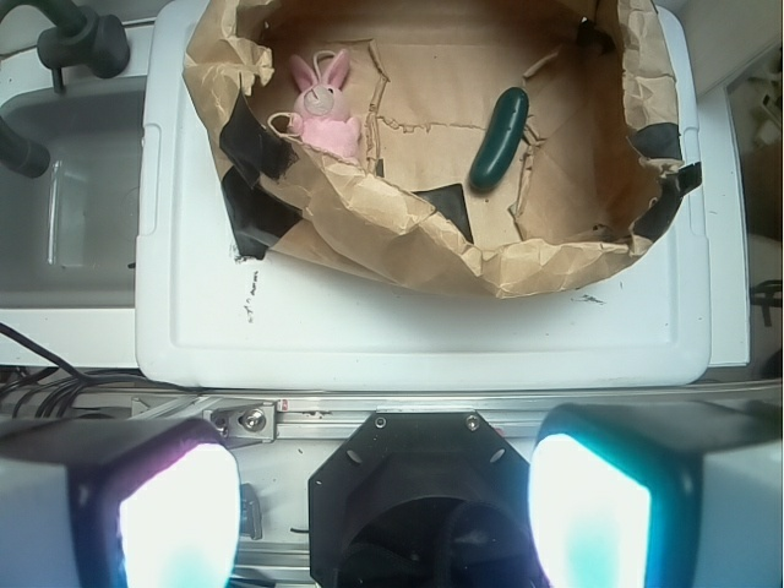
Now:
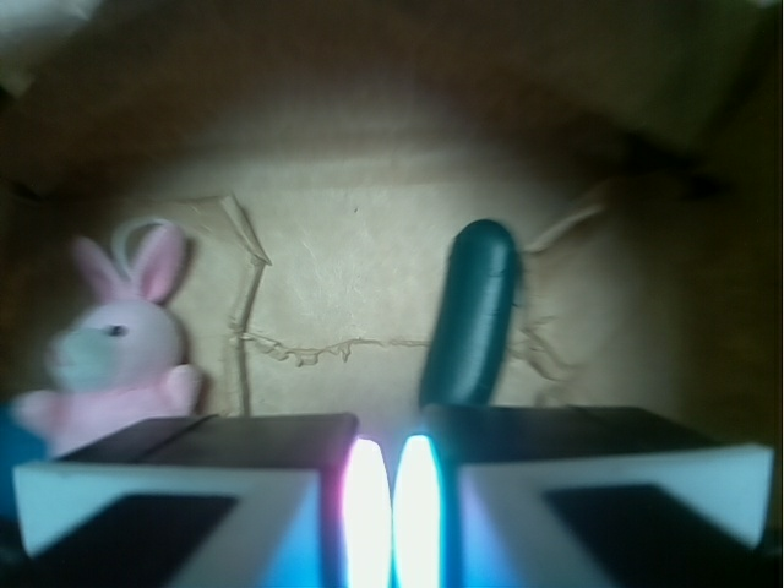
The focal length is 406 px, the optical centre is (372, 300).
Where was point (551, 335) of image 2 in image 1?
[531, 123]
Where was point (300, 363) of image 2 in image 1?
[405, 131]
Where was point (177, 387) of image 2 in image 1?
[353, 124]
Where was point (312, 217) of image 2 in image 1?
[412, 58]
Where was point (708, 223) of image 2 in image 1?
[613, 71]
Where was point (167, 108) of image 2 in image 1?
out of view
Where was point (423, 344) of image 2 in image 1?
[468, 124]
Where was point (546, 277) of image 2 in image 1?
[531, 96]
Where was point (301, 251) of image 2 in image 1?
[406, 75]
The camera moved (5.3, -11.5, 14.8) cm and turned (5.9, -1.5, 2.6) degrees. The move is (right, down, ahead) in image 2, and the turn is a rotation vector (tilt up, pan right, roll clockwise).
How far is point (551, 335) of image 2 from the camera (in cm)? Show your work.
Match in image 1: (531, 123)
Lens distortion: small
Without the rotation = (531, 123) rotated by (-5.9, 1.5, -2.6) degrees = (530, 162)
Disparity in y = 162 − 335 = -173 px
Pixels from centre = 162 − 300 = -138 px
Depth = (focal length × move down − pixels from centre × move ahead) / disparity = (406 × (-11.5) − (-138) × 14.8) / (-173) = (-4669 − (-2042.4)) / (-173) = -2626.6 / (-173) = 15.2 cm
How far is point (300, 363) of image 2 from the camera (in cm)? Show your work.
Match in image 1: (405, 131)
Lens distortion: small
Without the rotation = (405, 131) rotated by (-5.9, 1.5, -2.6) degrees = (408, 176)
Disparity in y = 176 − 363 = -187 px
Pixels from centre = 176 − 300 = -124 px
Depth = (focal length × move down − pixels from centre × move ahead) / disparity = (406 × (-11.5) − (-124) × 14.8) / (-187) = (-4669 − (-1835.2)) / (-187) = -2833.8 / (-187) = 15.2 cm
